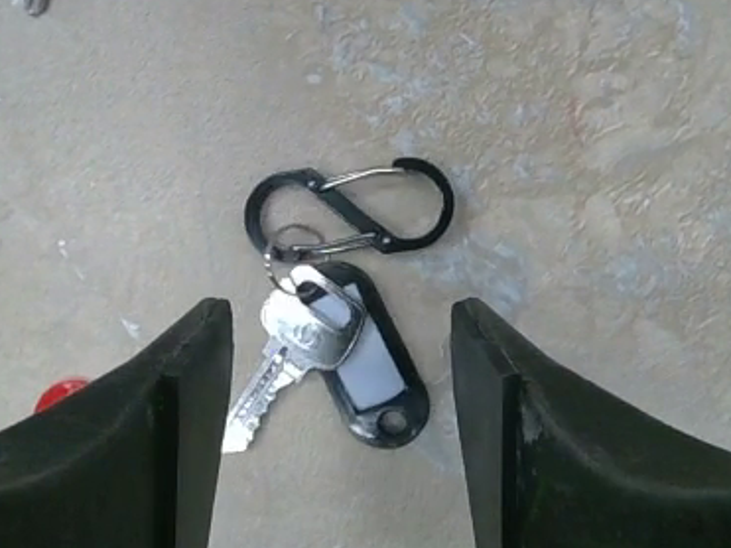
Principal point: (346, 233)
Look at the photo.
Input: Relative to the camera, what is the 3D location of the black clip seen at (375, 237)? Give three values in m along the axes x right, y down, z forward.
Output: (0.007, 0.001, 0.189)
